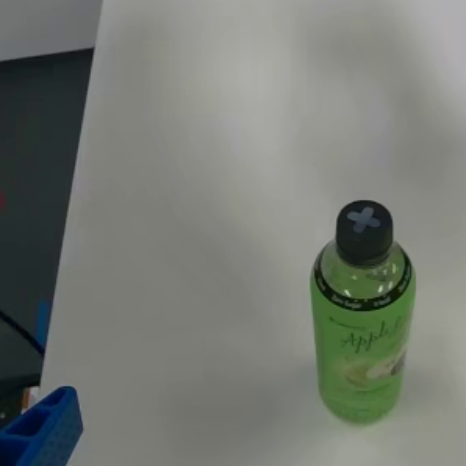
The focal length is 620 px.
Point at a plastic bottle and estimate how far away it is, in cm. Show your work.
Position in the image: (362, 294)
Endpoints: (313, 311), (412, 311)
Apparent span = 412 - 313 = 99 px
Real span ≈ 5.8 cm
Distance = focal length × real span / apparent span = 620 × 5.8 / 99 = 36.3 cm
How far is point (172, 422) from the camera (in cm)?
46.6
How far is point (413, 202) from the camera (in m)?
0.604
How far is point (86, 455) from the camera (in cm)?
44.8
